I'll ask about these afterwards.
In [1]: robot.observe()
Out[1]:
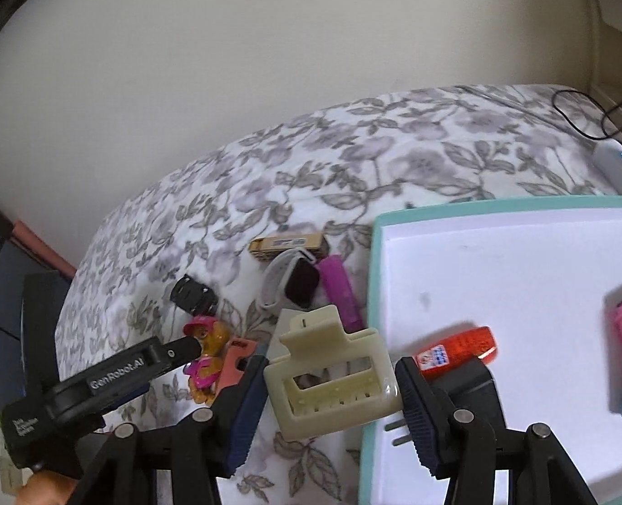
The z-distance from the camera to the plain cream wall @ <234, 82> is 0.440 metres.
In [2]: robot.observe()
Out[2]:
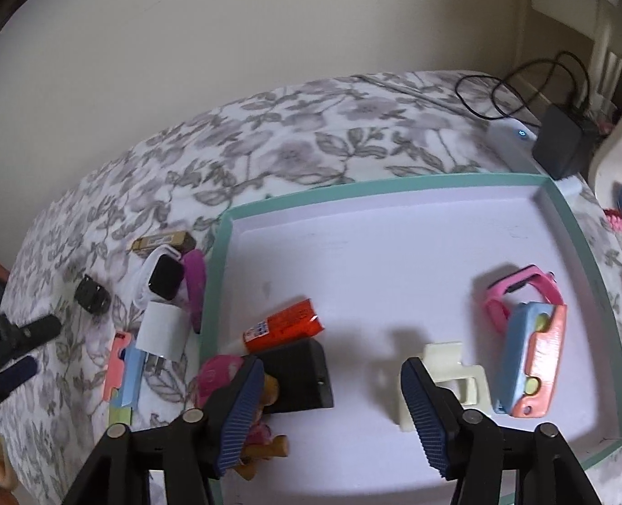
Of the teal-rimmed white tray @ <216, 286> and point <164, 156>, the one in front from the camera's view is the teal-rimmed white tray @ <216, 286>.
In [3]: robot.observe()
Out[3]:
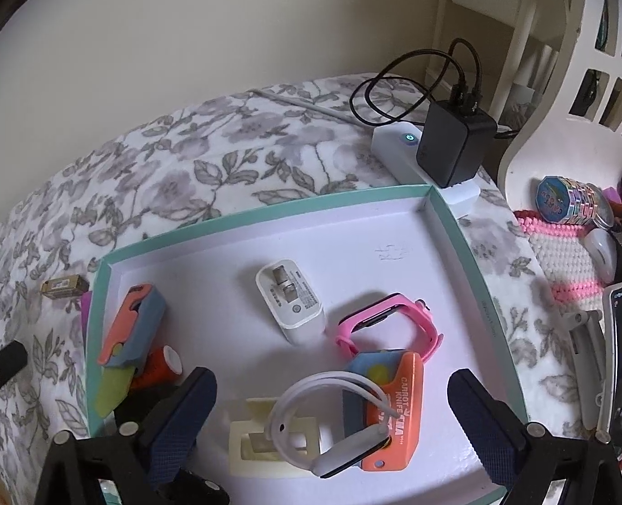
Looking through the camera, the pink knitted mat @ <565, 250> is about 0.222 metres away.
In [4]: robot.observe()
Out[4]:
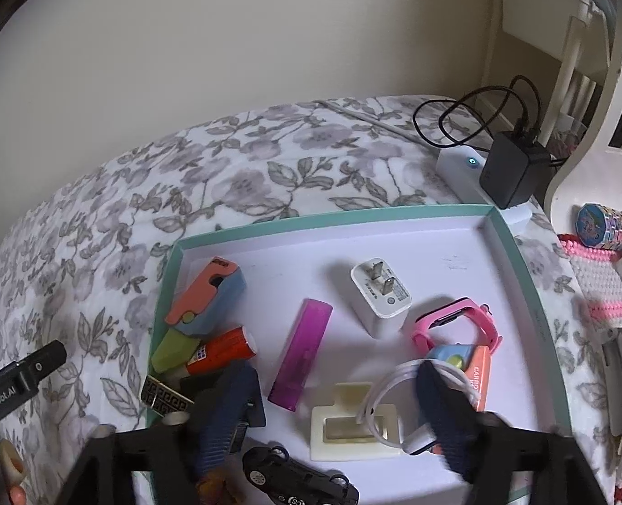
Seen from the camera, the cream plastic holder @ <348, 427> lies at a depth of 0.138 metres.
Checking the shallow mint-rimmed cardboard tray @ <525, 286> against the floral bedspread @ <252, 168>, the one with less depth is the shallow mint-rimmed cardboard tray.
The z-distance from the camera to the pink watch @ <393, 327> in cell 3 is 0.179 metres.
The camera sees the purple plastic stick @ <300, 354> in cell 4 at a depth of 0.182 metres.
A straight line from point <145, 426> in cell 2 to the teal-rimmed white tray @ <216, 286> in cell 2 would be 0.143 metres long.
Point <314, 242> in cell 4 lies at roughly 0.246 metres from the camera.
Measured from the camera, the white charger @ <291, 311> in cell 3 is 0.147 metres away.
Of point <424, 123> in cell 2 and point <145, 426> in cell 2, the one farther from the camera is point <424, 123> in cell 2.
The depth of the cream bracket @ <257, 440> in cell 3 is 0.128 metres.
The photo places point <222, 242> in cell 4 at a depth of 0.242 metres.
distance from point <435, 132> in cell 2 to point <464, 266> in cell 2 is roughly 0.173 metres
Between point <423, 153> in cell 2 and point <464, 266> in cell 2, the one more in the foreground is point <464, 266> in cell 2.
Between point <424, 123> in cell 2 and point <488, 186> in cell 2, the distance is 0.129 metres.
